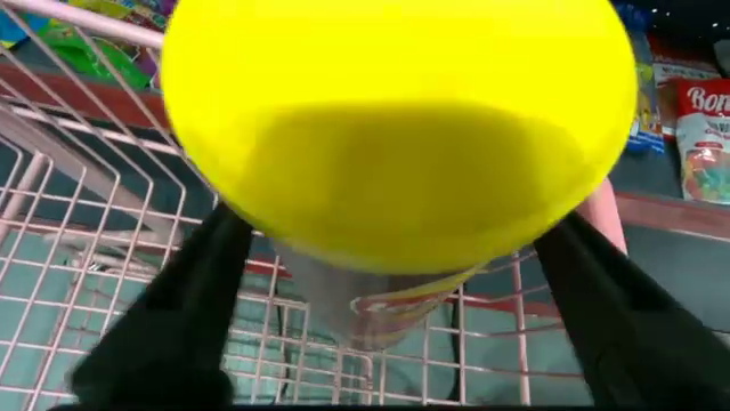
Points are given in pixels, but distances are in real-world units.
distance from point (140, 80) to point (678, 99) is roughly 632 mm
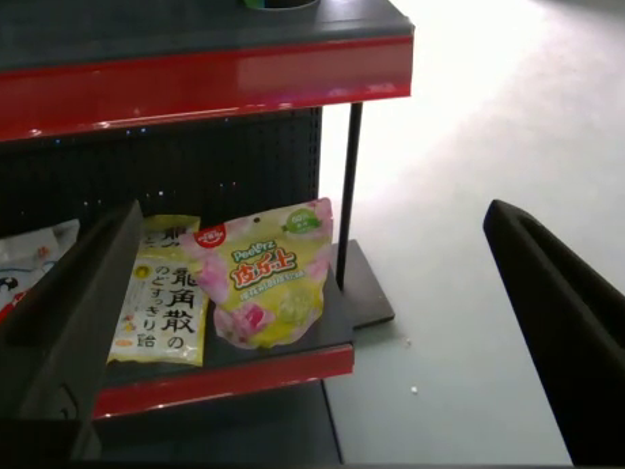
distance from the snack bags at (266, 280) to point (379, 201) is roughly 943 mm
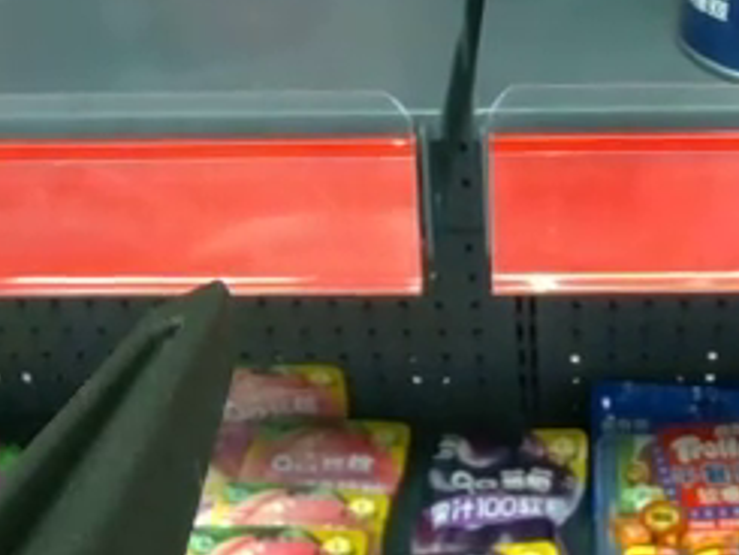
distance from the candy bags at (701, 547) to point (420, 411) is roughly 238 mm
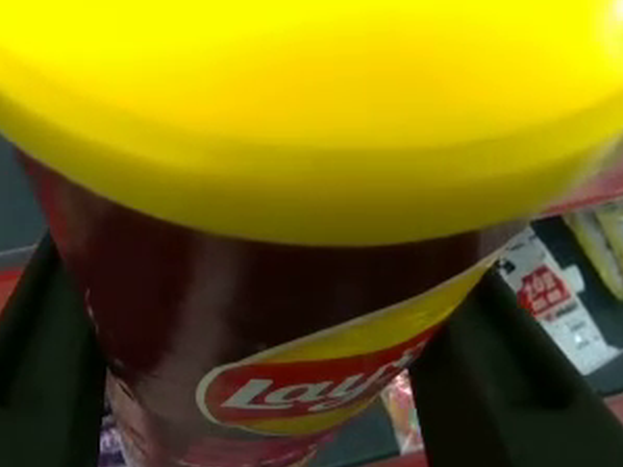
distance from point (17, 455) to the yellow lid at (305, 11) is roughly 54 mm
